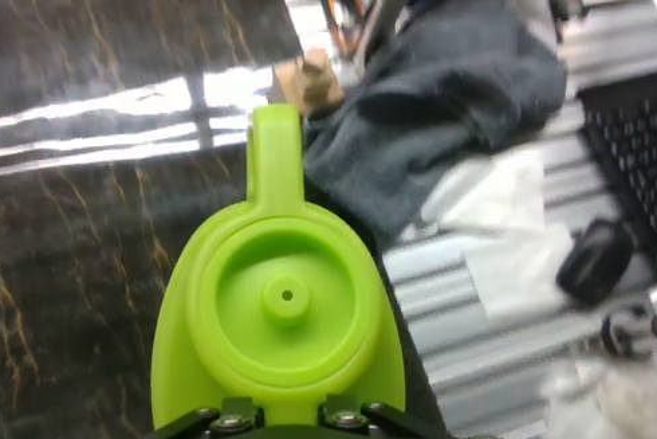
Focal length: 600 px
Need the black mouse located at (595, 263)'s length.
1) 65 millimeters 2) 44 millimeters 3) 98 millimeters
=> 3)
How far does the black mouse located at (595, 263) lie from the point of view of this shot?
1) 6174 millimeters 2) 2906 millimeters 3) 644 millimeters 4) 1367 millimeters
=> 3)
